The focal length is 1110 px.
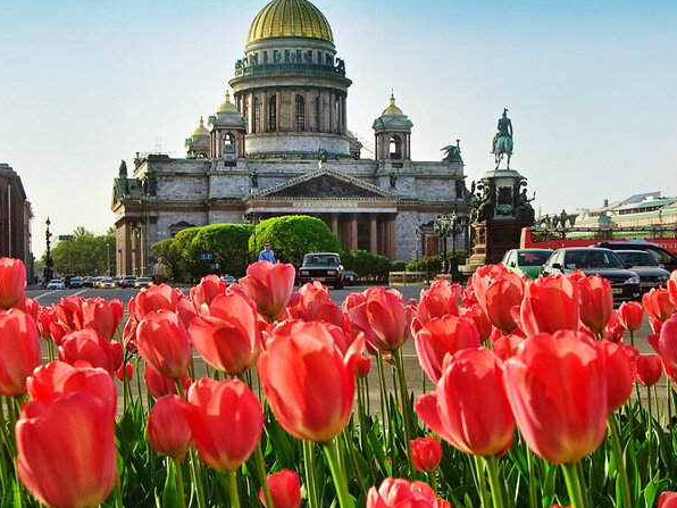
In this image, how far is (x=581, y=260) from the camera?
21.3 metres

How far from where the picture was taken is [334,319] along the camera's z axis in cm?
294

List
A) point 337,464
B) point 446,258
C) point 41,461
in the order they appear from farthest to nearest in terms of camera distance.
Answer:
point 446,258, point 337,464, point 41,461

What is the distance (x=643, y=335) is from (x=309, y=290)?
10483 mm

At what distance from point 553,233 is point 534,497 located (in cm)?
4864

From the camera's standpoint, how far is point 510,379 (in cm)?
120

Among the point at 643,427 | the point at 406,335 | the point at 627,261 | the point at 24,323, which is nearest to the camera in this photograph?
the point at 24,323

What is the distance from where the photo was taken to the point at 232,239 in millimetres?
70914

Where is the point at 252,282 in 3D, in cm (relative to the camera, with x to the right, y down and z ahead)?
(-22, 7, 279)

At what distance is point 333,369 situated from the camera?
4.37 ft

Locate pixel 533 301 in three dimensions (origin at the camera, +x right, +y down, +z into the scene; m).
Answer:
(0.37, 0.09, 2.13)

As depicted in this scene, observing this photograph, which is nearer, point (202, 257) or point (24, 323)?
point (24, 323)

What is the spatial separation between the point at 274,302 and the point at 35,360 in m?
1.00

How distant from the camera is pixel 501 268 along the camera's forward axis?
3269 millimetres

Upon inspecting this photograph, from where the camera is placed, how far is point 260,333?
7.87ft

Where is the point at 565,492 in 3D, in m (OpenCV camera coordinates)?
(0.60, 0.63, 2.96)

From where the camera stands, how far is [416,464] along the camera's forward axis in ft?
8.58

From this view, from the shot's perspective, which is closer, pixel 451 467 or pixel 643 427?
pixel 451 467

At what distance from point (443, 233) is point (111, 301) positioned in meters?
50.3

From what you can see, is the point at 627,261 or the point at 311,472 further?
the point at 627,261

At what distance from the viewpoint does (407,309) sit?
2.97 meters

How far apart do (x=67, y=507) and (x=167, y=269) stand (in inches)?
2784

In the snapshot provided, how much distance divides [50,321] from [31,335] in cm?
165
